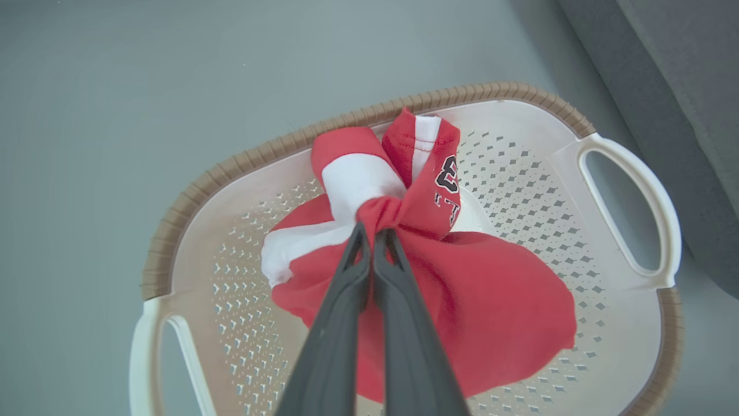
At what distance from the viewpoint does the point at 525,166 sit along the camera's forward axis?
262mm

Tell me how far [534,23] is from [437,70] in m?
0.190

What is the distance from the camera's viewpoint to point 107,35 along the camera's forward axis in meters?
0.313

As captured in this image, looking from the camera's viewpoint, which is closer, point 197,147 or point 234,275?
point 234,275

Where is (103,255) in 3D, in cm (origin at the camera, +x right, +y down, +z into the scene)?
(-27.9, 3.5, 27.9)

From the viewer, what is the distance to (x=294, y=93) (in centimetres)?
34.1

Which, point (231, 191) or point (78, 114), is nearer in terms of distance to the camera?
point (231, 191)

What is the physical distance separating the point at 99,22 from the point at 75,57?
0.053m

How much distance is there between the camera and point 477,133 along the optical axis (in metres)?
0.249

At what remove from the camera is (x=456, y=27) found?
1.289 ft

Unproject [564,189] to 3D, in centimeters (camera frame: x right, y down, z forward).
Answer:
(16.9, -2.8, 24.2)

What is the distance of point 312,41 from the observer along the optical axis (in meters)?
0.355

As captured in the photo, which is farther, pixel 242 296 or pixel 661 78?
pixel 661 78

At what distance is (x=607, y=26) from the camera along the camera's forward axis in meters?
0.325

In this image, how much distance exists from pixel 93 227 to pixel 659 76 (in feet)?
2.070

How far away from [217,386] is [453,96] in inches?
9.17

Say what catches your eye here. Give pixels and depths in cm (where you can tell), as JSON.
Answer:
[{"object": "garment", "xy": [491, 312]}, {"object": "basket", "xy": [231, 167], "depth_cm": 16.7}]

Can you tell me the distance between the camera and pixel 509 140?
9.93 inches
